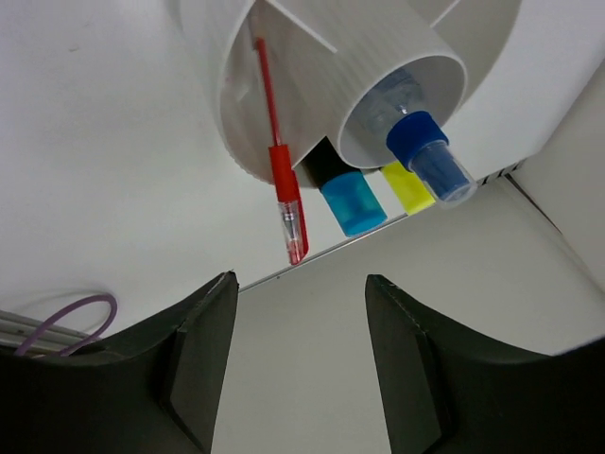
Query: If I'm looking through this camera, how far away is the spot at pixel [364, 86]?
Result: Relative to the camera, the spot at pixel [364, 86] sits at a depth of 13.6 cm.
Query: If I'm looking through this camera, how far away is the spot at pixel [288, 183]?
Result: Relative to the camera, the spot at pixel [288, 183] sits at a depth of 19.6 cm.
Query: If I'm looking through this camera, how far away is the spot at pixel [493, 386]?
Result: Relative to the camera, the spot at pixel [493, 386] sits at a depth of 4.8 cm.
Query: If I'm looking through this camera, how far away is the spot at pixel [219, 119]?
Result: Relative to the camera, the spot at pixel [219, 119] sits at a depth of 15.3 cm.
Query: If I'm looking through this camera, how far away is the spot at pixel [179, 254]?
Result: Relative to the camera, the spot at pixel [179, 254] sits at a depth of 41.3 cm.
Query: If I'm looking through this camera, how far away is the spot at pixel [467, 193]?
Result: Relative to the camera, the spot at pixel [467, 193] sits at a depth of 15.4 cm.
